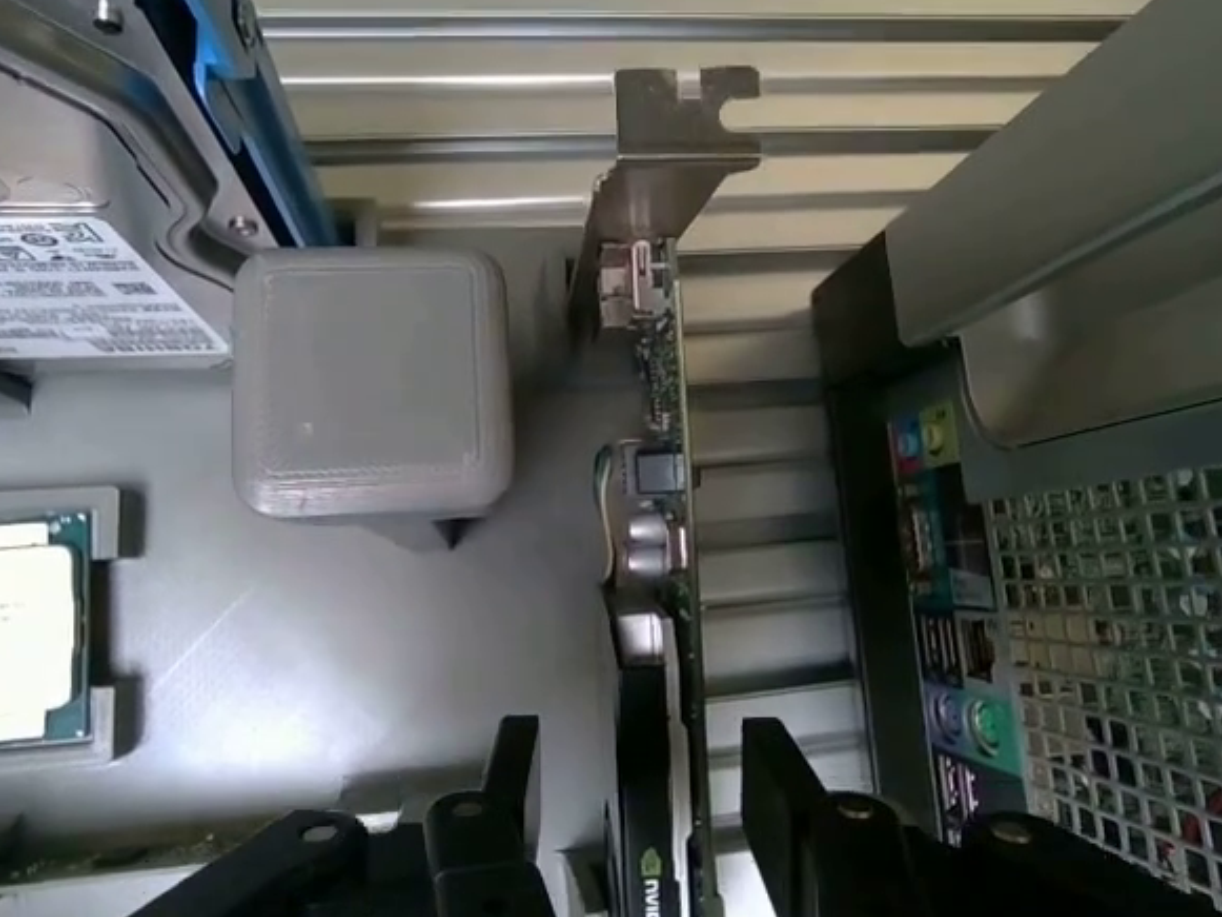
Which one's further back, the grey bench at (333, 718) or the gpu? grey bench
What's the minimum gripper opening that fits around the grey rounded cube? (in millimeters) 28
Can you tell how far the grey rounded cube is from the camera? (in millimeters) 84
